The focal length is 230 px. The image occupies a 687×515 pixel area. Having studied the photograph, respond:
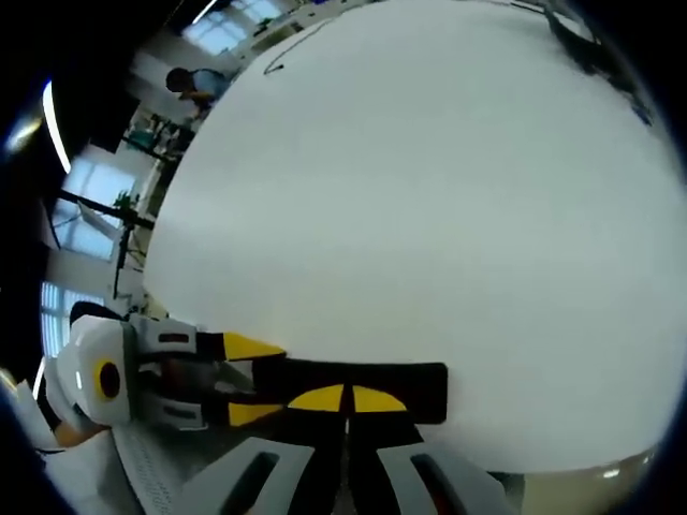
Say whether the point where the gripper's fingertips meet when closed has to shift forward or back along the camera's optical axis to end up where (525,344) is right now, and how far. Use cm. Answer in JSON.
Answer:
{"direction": "back", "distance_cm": 2.9}

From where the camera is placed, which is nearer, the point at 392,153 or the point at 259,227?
the point at 392,153

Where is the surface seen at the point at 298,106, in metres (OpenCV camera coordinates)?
(-0.069, -0.253, 0.262)

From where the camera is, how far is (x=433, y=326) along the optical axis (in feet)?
0.427

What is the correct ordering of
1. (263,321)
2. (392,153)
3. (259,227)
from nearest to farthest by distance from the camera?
1. (392,153)
2. (263,321)
3. (259,227)

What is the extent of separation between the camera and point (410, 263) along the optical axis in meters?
0.145

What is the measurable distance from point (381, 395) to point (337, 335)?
72mm

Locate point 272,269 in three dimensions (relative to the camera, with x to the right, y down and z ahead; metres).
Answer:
(-0.069, -0.007, 0.206)

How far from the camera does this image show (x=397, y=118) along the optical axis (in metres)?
0.173

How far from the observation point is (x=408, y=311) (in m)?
0.140

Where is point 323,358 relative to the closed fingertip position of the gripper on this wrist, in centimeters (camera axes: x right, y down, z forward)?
(-2.8, 0.6, 3.4)

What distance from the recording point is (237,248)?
0.243m

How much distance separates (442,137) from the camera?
0.149m

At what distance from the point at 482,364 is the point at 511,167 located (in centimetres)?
13.8

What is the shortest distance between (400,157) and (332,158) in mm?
71

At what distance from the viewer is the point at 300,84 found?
11.31 inches

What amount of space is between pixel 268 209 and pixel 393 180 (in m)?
0.137

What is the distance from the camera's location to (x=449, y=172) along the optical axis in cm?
14.2

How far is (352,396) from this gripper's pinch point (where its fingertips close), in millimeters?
31

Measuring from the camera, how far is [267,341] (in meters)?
0.192

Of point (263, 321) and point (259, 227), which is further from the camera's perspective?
point (259, 227)

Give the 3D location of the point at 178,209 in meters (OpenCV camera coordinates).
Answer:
(-0.410, -0.166, 0.430)

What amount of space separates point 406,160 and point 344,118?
107mm

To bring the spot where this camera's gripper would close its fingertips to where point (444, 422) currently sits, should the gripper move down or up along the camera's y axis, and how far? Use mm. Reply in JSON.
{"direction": "down", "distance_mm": 34}

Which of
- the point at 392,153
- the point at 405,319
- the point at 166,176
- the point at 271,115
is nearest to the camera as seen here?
the point at 405,319

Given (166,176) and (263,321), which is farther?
(166,176)

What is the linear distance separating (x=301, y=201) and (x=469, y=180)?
0.150 metres
